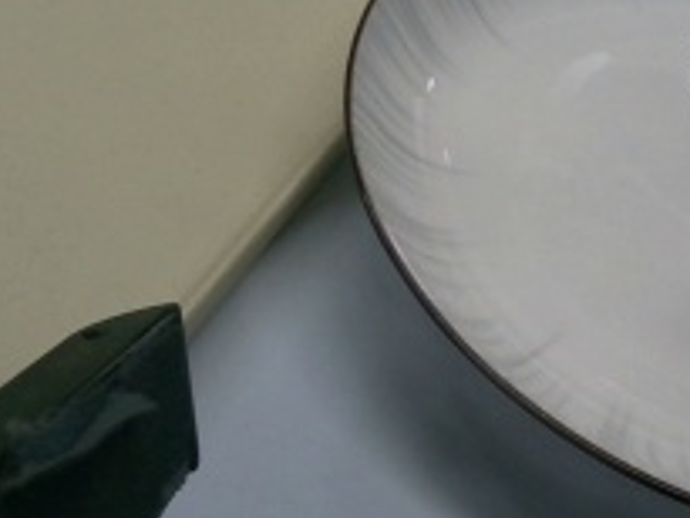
the point at (415, 105) camera depth = 6.9 inches
distance from camera to the point at (270, 432) = 5.7 inches
viewer distance to the point at (75, 364) = 3.1 inches
the point at (439, 492) vs the point at (31, 89) nearer = The point at (439, 492)
